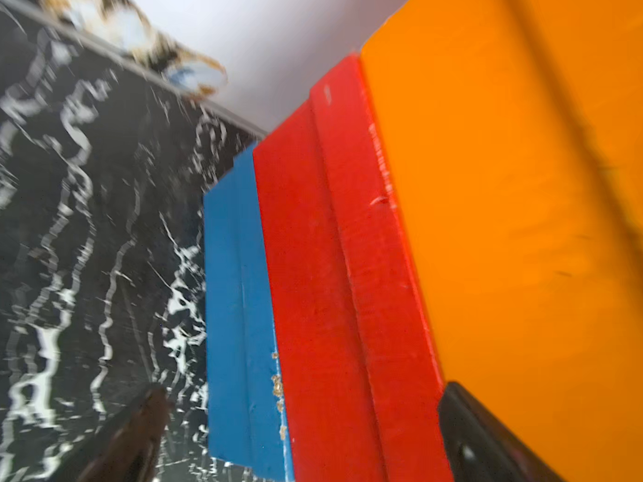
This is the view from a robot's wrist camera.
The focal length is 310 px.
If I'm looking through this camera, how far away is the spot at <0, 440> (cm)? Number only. 19.7
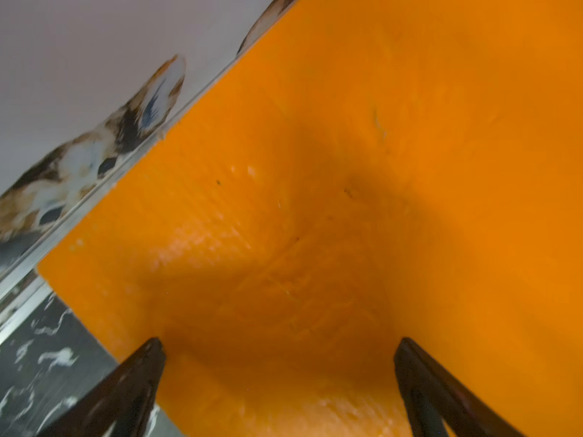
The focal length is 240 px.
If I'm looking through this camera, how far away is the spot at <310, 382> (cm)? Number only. 10.0
